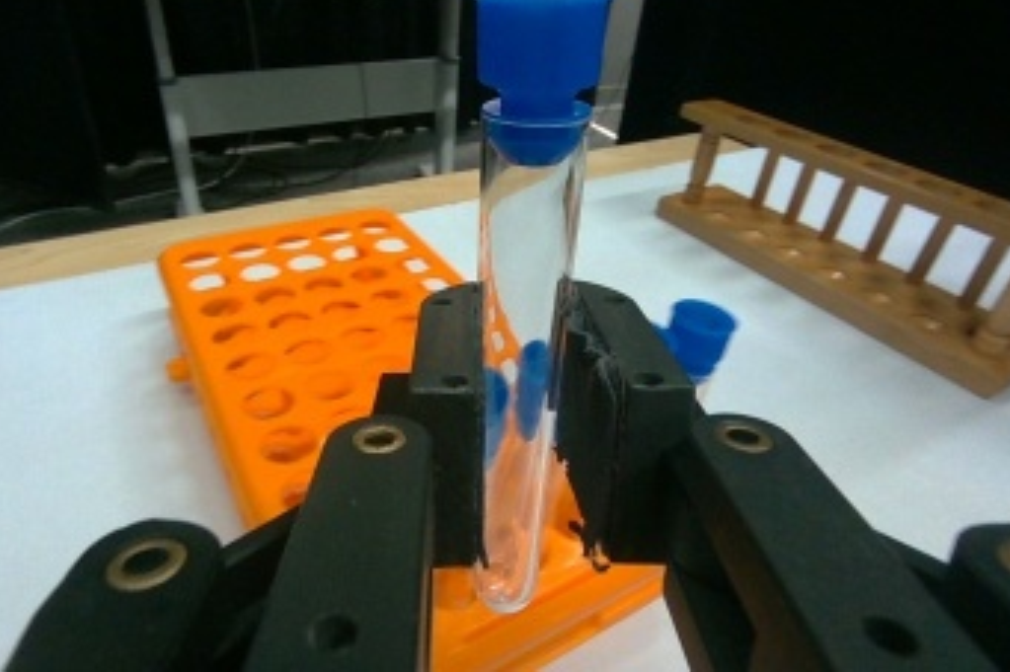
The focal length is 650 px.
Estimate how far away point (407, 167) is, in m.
2.163
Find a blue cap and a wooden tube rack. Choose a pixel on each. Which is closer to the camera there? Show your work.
Blue cap: pixel (703, 324), depth ≈ 16.3 cm
Wooden tube rack: pixel (970, 338), depth ≈ 34.8 cm
Depths: 16.3 < 34.8
Answer: blue cap
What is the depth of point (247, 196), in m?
1.897
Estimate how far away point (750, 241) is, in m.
0.434
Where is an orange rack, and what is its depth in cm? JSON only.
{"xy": [297, 294], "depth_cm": 28.5}
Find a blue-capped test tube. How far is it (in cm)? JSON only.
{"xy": [543, 22], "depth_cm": 6.2}
